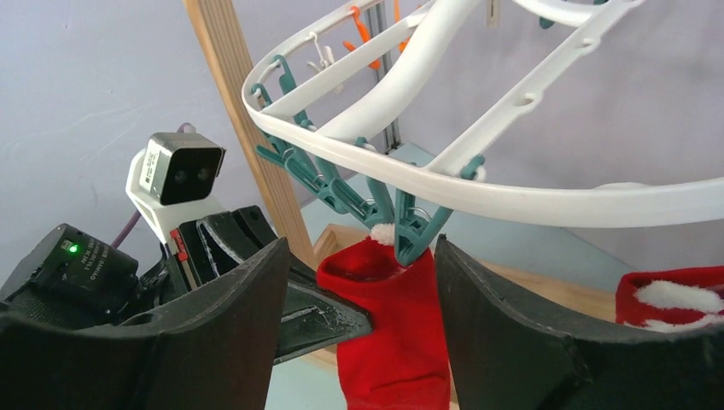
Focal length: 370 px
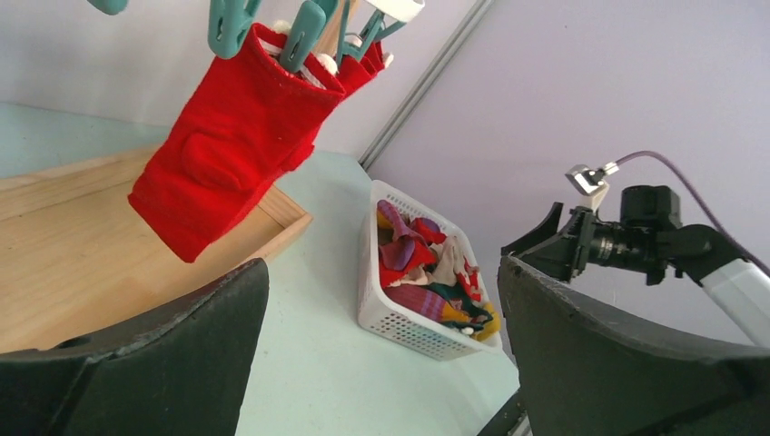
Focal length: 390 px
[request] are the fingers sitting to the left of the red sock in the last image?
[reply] no
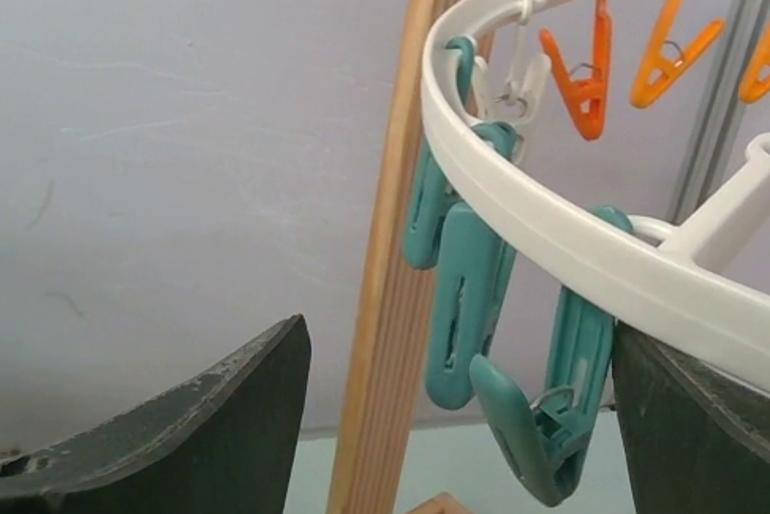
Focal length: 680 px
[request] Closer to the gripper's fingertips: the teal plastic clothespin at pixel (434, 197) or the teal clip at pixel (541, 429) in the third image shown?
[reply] teal clip
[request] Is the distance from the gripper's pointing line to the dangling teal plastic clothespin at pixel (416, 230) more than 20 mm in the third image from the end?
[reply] yes
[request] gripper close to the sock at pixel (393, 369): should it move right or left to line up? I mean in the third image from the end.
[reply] right
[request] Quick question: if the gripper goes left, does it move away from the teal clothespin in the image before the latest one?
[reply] no
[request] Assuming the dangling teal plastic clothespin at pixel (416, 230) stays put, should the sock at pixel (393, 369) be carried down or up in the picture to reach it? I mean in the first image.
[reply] up
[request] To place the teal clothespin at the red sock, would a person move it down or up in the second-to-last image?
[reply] down
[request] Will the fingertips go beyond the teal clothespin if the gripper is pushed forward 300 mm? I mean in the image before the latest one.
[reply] yes
